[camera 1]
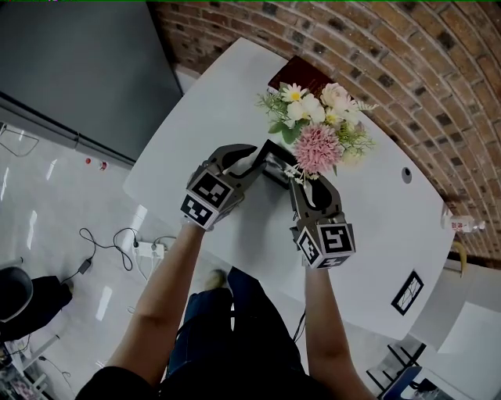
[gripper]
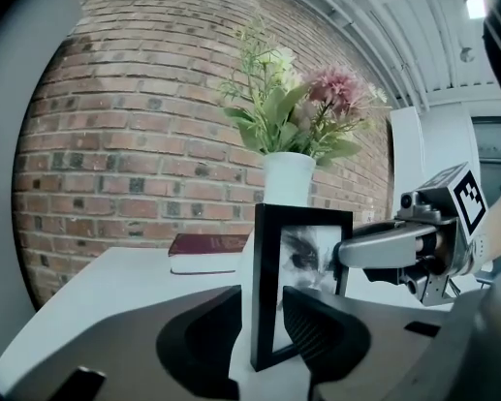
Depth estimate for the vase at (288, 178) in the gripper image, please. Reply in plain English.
5.4 in or so.
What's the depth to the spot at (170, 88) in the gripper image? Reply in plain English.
It's roughly 14.0 in from the lens.
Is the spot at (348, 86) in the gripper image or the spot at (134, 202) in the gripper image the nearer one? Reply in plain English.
The spot at (348, 86) in the gripper image.
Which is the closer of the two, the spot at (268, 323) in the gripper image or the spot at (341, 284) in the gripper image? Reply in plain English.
The spot at (268, 323) in the gripper image is closer to the camera.
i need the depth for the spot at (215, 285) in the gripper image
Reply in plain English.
About 9.2 in from the camera.
